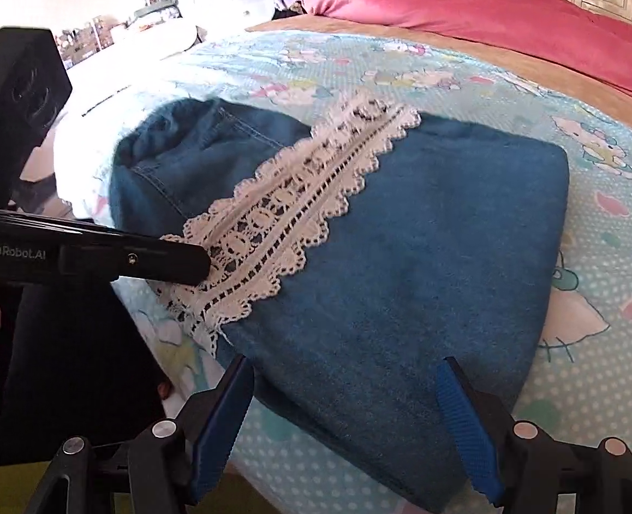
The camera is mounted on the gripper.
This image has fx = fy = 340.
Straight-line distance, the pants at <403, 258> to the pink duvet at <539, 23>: 755 mm.
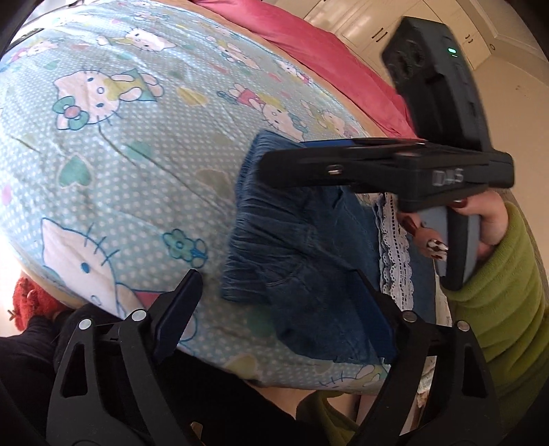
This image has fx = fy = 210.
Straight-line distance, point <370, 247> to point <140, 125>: 244 mm.
